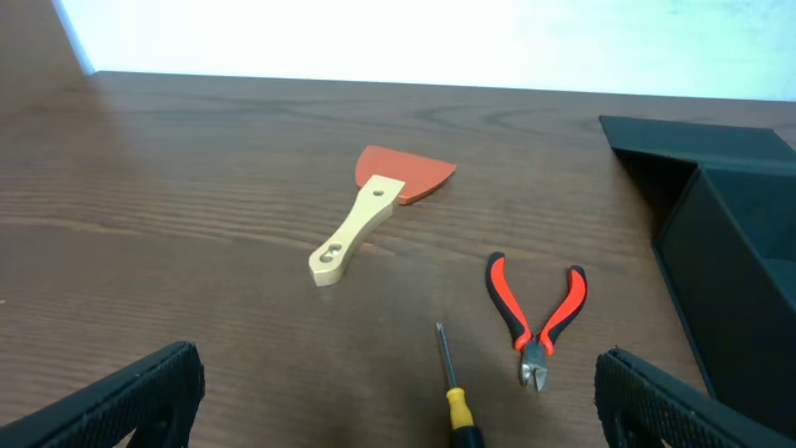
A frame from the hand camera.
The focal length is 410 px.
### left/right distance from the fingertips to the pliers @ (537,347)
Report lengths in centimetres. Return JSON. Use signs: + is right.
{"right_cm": 8.7}

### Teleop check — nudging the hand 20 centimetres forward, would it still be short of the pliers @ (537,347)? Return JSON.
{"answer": false}

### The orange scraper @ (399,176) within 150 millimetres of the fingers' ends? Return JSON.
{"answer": false}

